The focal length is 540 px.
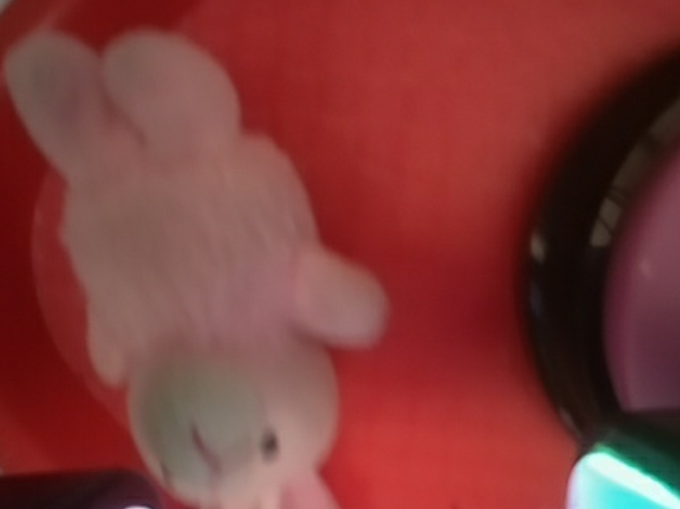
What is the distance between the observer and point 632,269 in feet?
0.228

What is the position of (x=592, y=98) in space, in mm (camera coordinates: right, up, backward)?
(46, 29, -96)

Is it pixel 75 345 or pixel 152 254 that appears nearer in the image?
pixel 152 254

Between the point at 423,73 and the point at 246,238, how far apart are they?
0.047 metres

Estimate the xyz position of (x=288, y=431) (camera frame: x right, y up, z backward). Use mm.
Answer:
(-8, -27, -82)

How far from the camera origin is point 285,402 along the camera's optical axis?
0.081 m

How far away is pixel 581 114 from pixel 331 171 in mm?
47

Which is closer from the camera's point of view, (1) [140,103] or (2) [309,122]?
(1) [140,103]

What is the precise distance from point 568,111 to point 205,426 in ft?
0.271

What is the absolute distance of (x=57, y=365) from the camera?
0.371ft

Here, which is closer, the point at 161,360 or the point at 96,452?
the point at 161,360

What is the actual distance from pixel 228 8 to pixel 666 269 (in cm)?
8.7

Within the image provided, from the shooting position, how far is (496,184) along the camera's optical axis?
10.0cm

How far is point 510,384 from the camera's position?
0.340 feet

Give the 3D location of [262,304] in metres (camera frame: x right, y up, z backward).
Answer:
(-0.012, -0.007, -0.080)

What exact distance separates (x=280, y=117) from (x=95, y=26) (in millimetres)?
35

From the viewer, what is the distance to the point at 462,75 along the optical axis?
9.9cm

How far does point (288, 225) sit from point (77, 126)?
0.032 metres

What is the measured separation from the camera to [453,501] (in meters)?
0.108

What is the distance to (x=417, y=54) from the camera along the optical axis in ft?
0.326

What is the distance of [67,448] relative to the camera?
0.354 ft
